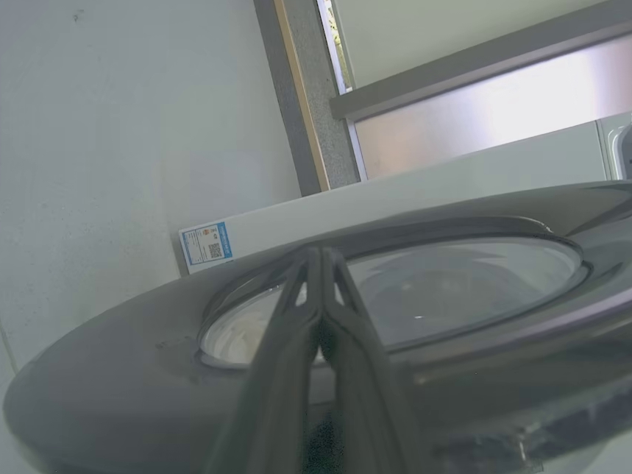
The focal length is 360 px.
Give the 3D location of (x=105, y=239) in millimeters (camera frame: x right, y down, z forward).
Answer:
(-367, 4, 639)

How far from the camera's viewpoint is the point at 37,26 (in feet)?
1.871

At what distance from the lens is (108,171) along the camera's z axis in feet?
2.173

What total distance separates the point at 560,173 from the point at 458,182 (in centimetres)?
12.6

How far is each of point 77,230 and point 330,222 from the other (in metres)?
0.413

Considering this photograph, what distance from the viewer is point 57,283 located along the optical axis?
56.1cm

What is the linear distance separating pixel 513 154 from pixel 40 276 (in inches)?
27.28

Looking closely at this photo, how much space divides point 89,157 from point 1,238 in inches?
7.75

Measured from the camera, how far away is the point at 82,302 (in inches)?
23.13

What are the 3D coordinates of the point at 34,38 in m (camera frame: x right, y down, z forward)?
(-0.458, -0.322, 0.566)

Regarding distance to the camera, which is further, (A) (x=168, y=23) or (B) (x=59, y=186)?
(A) (x=168, y=23)

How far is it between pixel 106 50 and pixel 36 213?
354 mm

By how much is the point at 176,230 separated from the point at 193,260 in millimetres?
120

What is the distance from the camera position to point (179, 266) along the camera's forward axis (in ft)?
2.489

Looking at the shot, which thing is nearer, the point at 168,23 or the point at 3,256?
the point at 3,256

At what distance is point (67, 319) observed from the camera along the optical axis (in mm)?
568

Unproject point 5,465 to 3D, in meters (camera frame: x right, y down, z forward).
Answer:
(-0.402, 0.296, 0.472)

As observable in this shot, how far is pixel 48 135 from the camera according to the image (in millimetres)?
573

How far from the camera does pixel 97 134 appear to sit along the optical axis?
2.133ft

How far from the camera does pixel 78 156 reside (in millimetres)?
615
